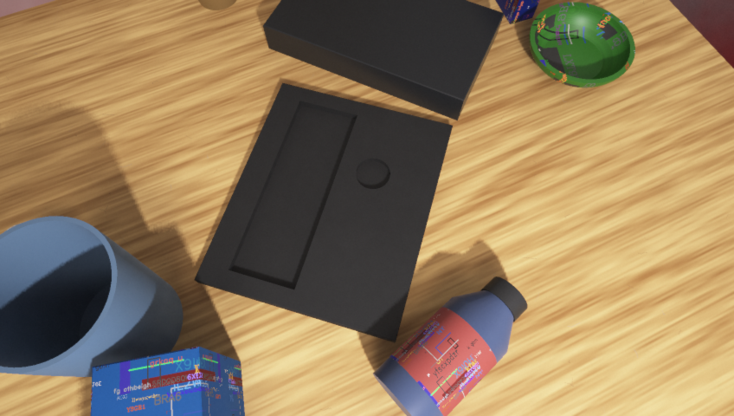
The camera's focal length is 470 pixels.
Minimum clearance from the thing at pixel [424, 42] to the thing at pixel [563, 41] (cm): 2.6
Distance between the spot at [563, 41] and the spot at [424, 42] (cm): 13.7
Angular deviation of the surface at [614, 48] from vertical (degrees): 38
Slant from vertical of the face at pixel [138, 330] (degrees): 2
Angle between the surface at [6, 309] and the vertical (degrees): 2
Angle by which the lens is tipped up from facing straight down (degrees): 23
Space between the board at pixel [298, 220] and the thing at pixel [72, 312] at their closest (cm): 1.6
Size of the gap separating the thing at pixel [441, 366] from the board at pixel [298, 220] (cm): 1.0
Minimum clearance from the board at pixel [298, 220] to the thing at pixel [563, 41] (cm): 9.3
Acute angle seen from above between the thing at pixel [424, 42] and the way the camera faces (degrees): 65
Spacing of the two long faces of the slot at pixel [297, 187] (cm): 5.2
